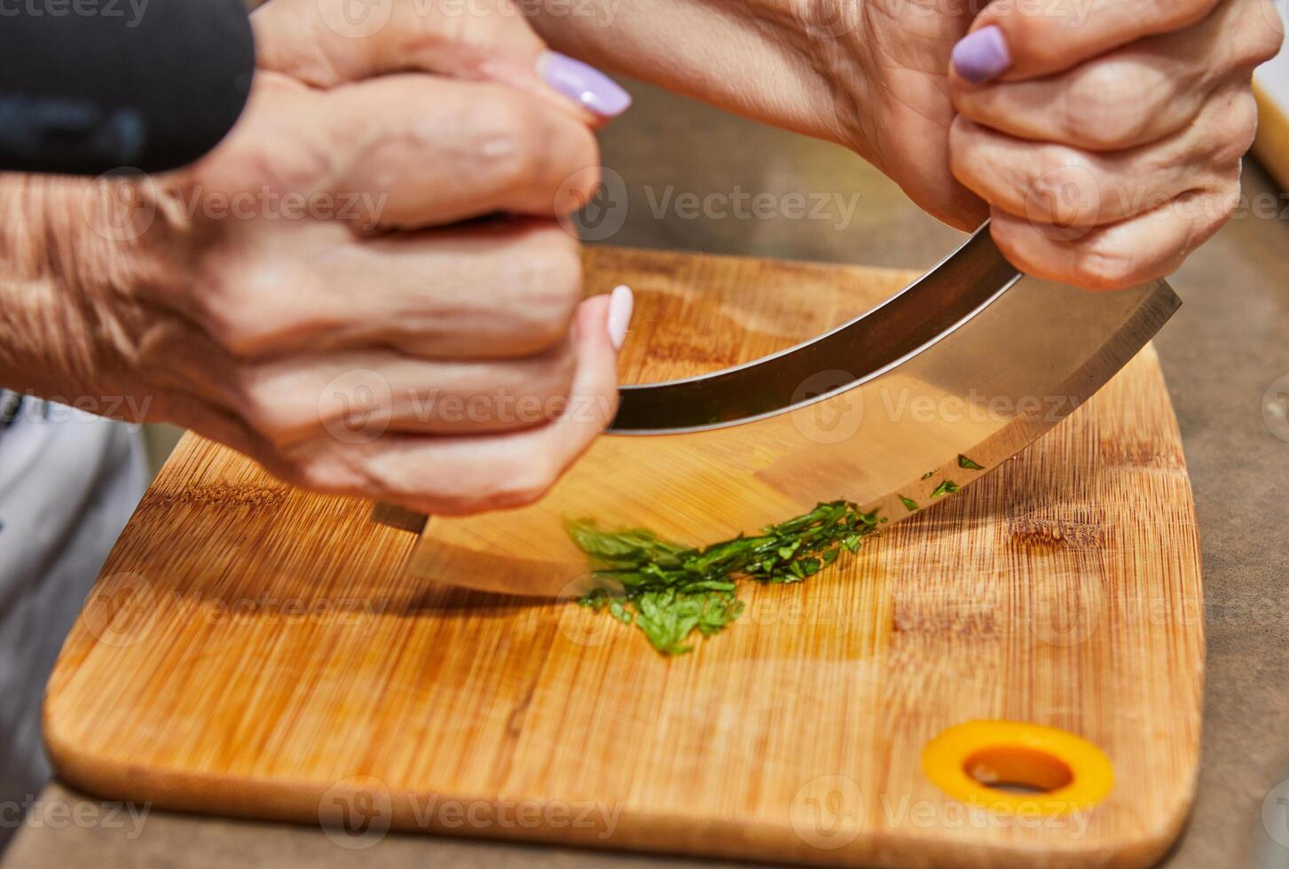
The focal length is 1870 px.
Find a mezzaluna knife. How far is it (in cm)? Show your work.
Location: (825, 425)
Endpoints: (412, 567), (1173, 295)
Size in the image = √((1173 − 412)² + (567 − 295)²) = 808 px
Physical size ≈ 18.4 cm
Distance = focal length × physical size ÷ size in the image = 1870 × 18.4 ÷ 808 = 42.6 cm
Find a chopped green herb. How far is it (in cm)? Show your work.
Location: (709, 573)
Endpoints: (577, 601), (882, 521)
Size in the image = √((882 − 577)² + (601 − 521)²) = 315 px
Physical size ≈ 7.1 cm
Distance = focal length × physical size ÷ size in the image = 1870 × 7.1 ÷ 315 = 42.1 cm
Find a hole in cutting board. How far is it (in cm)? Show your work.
Location: (1017, 770)
Endpoints: (963, 763), (1072, 777)
Size in the image = √((1072 − 963)² + (777 − 763)²) = 110 px
Physical size ≈ 2.3 cm
Distance = focal length × physical size ÷ size in the image = 1870 × 2.3 ÷ 110 = 39.1 cm
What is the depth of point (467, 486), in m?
0.38
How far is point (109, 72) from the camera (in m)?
0.33
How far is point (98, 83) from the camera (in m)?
0.33
